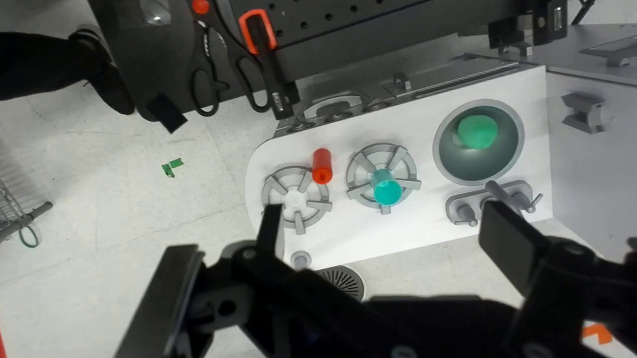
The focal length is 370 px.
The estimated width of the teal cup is 4.6 cm.
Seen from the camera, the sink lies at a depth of 69.6 cm.
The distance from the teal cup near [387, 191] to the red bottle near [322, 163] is 12.6 cm.
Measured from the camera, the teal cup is 64.7 cm away.
